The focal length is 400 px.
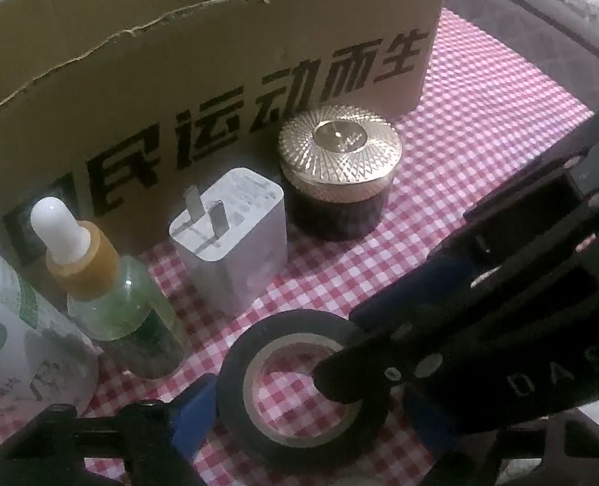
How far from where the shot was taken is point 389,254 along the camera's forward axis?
19.6 cm

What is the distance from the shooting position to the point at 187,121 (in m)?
0.159

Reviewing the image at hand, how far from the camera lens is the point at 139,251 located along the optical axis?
0.629 ft

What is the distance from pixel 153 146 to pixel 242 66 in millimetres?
49

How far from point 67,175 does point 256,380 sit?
0.362 ft

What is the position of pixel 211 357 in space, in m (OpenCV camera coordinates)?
(-0.038, 0.049, 0.168)

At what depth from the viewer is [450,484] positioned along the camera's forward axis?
58 mm

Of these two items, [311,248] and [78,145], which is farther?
[311,248]

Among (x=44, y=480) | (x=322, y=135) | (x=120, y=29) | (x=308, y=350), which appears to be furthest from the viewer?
(x=120, y=29)

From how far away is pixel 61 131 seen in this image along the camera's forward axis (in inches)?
4.82

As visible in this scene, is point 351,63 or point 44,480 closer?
point 44,480

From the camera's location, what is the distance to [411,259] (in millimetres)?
194

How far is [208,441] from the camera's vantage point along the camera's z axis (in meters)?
0.146

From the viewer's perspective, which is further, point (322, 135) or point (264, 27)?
point (322, 135)

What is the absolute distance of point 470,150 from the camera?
23.8 centimetres

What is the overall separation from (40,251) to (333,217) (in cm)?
13.2

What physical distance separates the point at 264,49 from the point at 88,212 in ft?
0.327

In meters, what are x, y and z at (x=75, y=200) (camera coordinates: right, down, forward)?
(-0.091, -0.019, 0.147)

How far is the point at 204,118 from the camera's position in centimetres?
16.4

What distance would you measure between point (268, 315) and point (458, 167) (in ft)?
0.475

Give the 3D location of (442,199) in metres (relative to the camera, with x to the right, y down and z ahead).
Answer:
(0.079, -0.025, 0.215)

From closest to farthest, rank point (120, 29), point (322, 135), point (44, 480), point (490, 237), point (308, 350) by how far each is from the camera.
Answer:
point (44, 480) < point (490, 237) < point (308, 350) < point (322, 135) < point (120, 29)

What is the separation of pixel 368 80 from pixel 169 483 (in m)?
0.210
